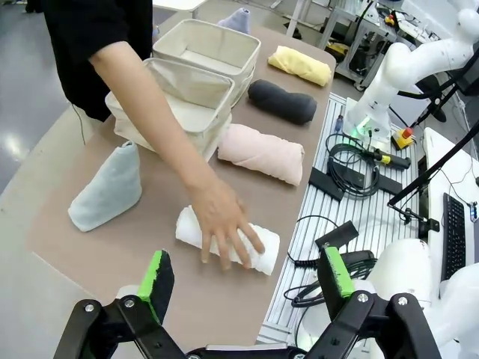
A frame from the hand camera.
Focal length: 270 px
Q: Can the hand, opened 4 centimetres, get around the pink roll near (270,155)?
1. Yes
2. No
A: 2
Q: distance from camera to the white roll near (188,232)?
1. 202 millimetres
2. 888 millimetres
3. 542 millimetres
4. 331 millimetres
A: 3
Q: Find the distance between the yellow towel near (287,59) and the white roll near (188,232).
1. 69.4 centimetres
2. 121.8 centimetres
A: 1
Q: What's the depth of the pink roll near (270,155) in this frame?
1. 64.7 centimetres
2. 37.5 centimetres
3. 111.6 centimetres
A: 1
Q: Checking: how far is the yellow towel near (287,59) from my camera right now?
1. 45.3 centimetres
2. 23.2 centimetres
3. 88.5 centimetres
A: 3
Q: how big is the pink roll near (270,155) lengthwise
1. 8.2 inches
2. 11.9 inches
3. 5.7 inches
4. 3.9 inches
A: 1
